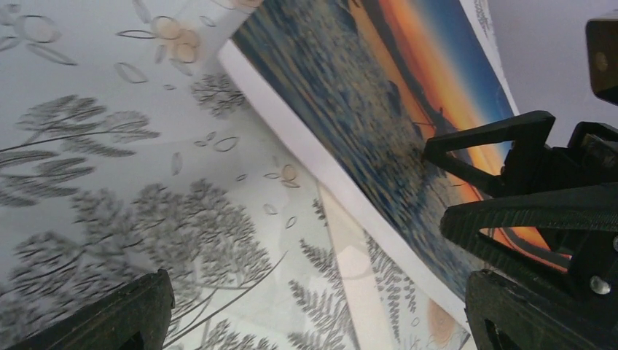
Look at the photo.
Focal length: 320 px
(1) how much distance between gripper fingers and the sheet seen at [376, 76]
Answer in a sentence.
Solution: Distance from the claw tips to the sheet seen at [376, 76] is estimated at 13.9 cm.
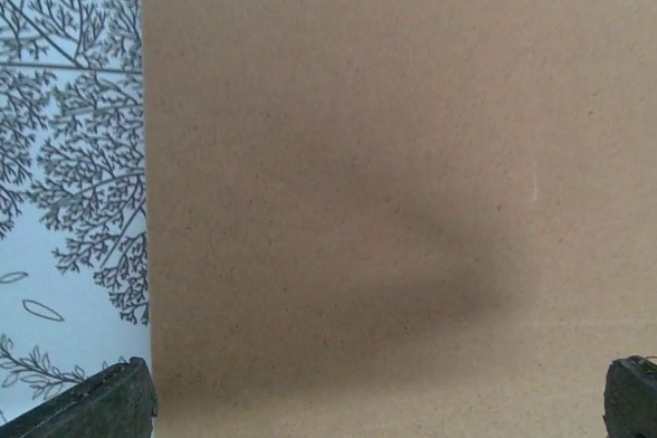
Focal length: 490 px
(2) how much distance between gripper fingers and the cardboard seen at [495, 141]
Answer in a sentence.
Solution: Distance from the claw tips to the cardboard is estimated at 6.8 cm.
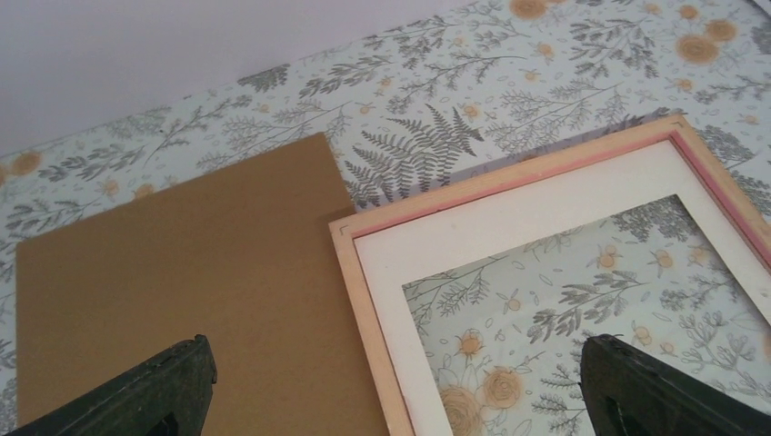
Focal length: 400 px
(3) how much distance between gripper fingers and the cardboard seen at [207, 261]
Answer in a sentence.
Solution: Distance from the claw tips to the cardboard is estimated at 29.9 cm.
